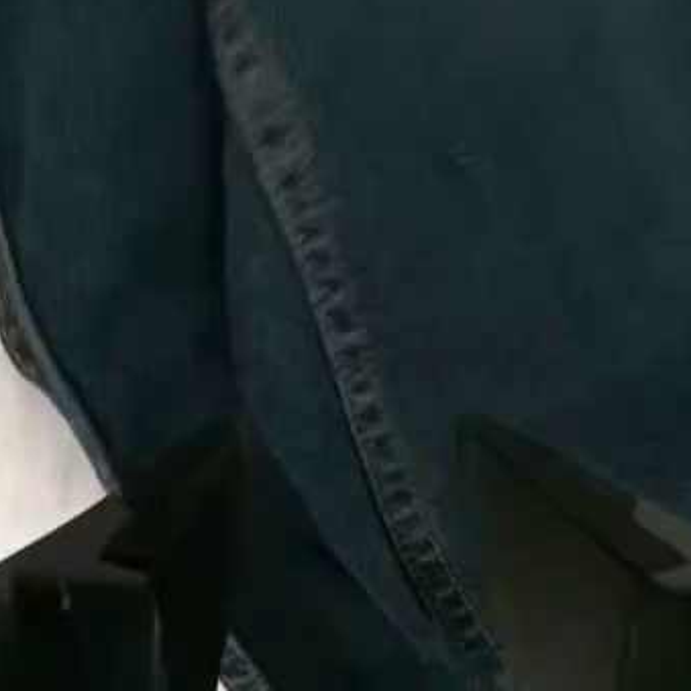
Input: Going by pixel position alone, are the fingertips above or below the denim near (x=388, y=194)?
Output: below
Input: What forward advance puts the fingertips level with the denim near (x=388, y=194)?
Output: 0.102 m
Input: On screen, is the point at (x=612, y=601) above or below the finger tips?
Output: below
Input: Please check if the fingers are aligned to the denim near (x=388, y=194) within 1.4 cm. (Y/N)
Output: N
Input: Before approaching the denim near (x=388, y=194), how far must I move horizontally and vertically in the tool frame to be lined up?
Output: right: 0.019 m; up: 0.023 m
